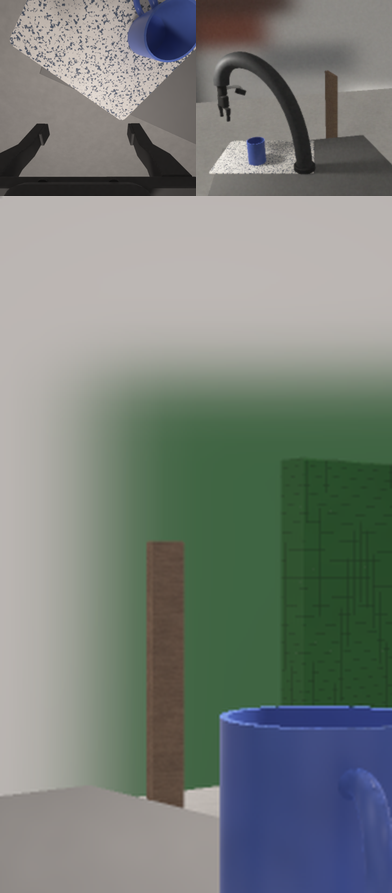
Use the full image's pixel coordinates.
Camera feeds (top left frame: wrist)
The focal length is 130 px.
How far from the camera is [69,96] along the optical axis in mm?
1282

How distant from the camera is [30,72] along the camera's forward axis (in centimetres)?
118.1

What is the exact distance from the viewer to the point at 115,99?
12.53 inches

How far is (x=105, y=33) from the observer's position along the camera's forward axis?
259 mm

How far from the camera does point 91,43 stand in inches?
10.47

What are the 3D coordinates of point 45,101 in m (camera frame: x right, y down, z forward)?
(-0.536, 0.038, 1.304)

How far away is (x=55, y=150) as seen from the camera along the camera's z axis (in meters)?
1.569

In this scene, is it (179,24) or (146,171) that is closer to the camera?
(179,24)

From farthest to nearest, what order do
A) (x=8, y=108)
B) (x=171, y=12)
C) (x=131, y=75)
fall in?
(x=8, y=108) → (x=131, y=75) → (x=171, y=12)

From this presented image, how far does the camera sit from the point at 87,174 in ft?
5.738

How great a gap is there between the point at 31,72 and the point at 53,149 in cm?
95.2

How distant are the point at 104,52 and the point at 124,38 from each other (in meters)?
0.048

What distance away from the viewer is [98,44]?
10.50 inches

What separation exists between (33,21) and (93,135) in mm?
1365

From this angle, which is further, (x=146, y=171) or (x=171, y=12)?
(x=146, y=171)

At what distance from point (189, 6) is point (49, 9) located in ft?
0.755

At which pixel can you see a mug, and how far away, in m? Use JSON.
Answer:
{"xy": [164, 30], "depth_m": 0.253}

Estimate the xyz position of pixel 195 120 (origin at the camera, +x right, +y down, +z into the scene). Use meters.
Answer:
(0.265, 0.060, 0.345)
